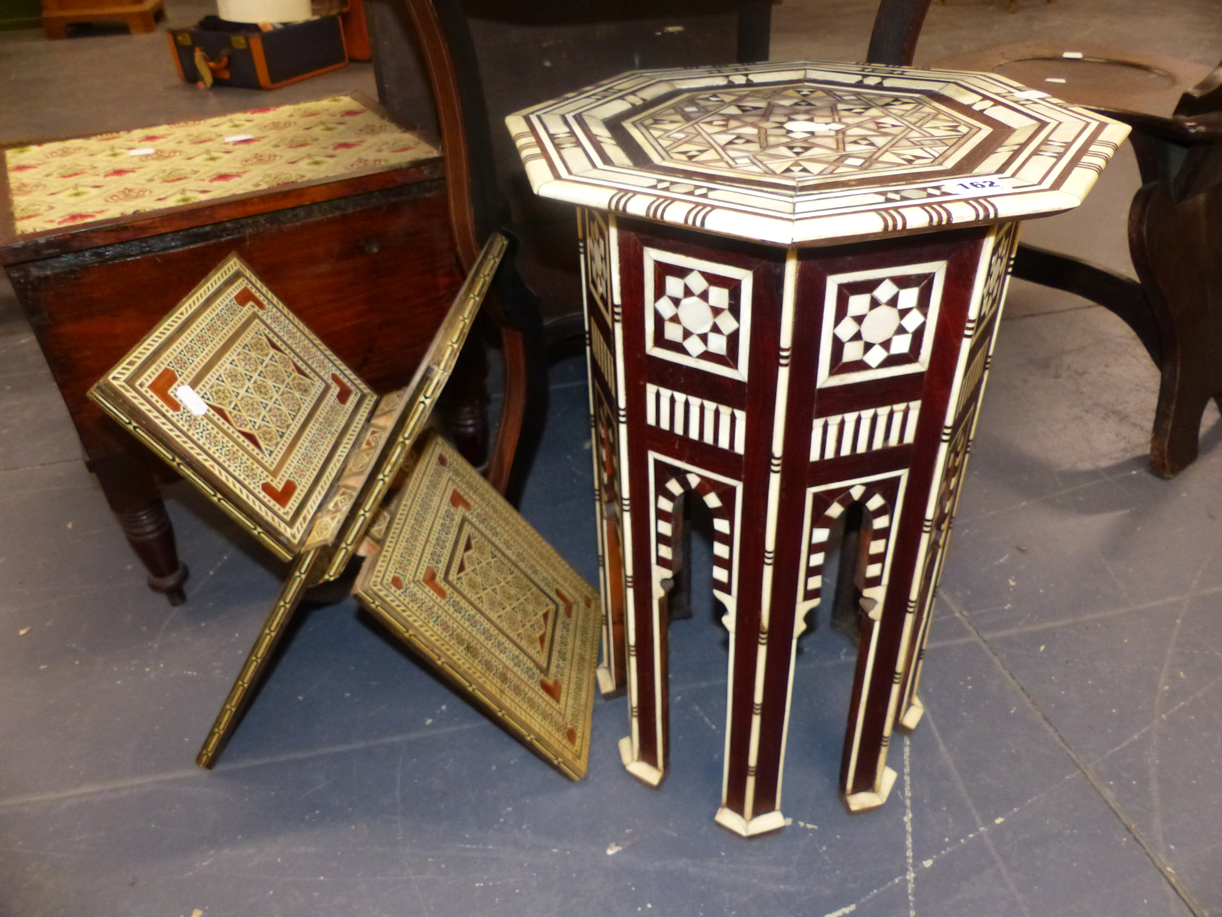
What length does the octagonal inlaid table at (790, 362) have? Physically, the octagonal inlaid table at (790, 362) is about 474 millimeters in length.
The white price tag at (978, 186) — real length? Measured end to end, the white price tag at (978, 186) is approximately 38 millimeters.
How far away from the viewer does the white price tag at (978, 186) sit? The camera sees the white price tag at (978, 186) at a depth of 706 millimeters.
